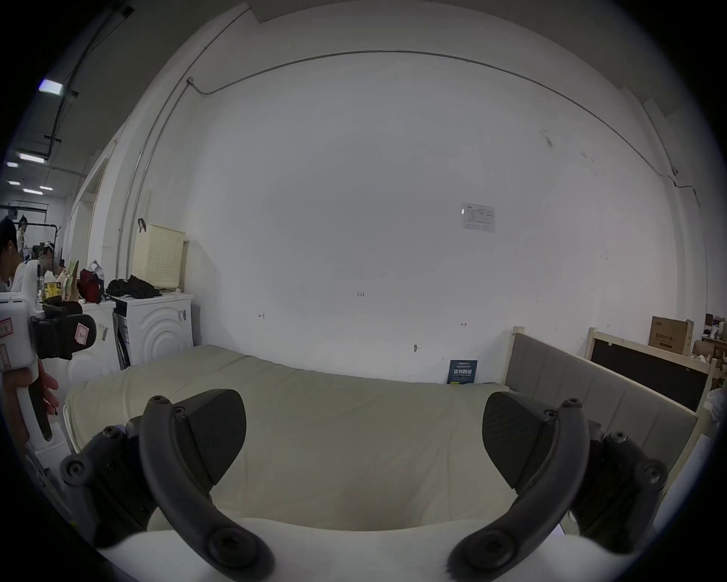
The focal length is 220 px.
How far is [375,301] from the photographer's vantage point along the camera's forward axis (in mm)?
1192

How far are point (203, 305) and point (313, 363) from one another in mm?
1003

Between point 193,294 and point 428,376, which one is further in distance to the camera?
point 193,294

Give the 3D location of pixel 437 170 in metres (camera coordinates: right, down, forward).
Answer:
(0.446, -0.725, 1.114)

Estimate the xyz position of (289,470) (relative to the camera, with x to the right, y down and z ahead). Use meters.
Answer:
(-0.206, 0.495, 0.434)

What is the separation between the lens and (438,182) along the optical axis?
111.9 centimetres

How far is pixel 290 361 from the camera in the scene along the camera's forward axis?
127.1 centimetres

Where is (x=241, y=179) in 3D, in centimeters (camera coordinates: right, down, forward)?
(-91.1, -83.7, 129.5)

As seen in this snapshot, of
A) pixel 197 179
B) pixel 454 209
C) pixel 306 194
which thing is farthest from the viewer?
pixel 197 179

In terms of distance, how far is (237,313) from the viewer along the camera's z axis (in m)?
1.32

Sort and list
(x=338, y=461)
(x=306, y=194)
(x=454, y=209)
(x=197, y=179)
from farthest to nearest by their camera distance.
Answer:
(x=197, y=179) > (x=306, y=194) > (x=454, y=209) > (x=338, y=461)

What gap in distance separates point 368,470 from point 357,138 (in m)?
1.65

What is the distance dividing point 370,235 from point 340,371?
0.82 meters

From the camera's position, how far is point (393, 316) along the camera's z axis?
3.877 feet

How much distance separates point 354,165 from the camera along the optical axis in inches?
46.49

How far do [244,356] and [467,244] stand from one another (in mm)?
1520

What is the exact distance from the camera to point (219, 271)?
1.34m

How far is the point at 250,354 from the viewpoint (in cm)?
131.7

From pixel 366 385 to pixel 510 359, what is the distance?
2.742 ft

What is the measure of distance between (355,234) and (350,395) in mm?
852

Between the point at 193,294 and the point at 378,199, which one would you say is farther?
the point at 193,294

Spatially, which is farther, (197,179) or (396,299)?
(197,179)

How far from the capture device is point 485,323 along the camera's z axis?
1.11 m
